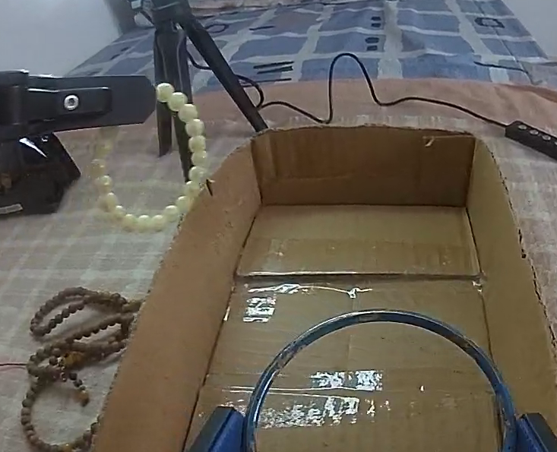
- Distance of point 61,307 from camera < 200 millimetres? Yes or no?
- No
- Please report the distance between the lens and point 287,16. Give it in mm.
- Around 969 millimetres.
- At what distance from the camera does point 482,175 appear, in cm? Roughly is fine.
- Roughly 28 centimetres from the viewpoint.
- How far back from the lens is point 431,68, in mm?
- Point 431,68 sits about 607 millimetres away.
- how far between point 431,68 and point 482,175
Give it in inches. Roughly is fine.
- It's about 15 inches.
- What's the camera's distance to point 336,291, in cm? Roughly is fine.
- That's 28 centimetres.
